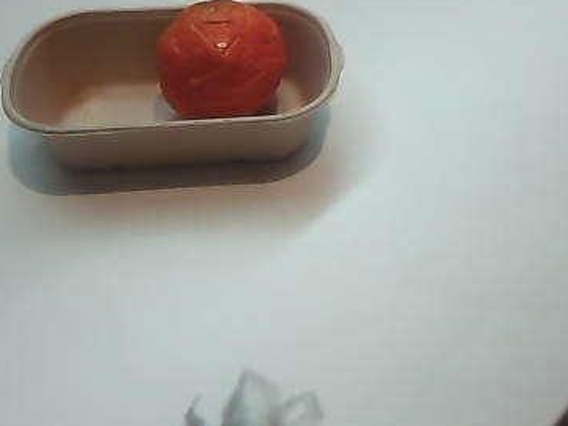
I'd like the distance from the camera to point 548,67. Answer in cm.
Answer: 46.8 centimeters
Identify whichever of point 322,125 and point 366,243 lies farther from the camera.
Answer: point 322,125
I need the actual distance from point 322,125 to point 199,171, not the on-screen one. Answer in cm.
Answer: 8.2 centimeters
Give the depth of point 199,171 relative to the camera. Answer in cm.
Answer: 41.7 centimeters
